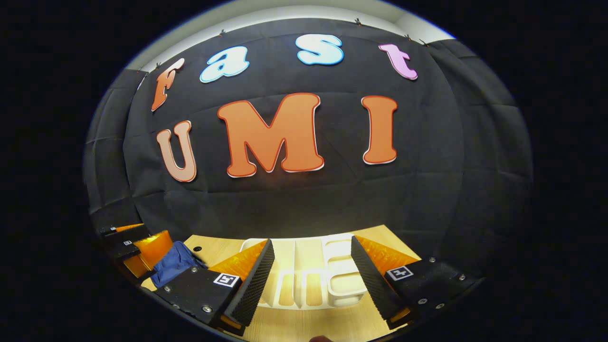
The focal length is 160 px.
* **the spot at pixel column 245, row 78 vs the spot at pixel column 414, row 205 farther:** spot at pixel column 414, row 205
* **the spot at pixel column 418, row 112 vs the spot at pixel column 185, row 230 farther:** spot at pixel column 185, row 230
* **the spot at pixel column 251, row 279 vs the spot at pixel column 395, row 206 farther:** spot at pixel column 395, row 206
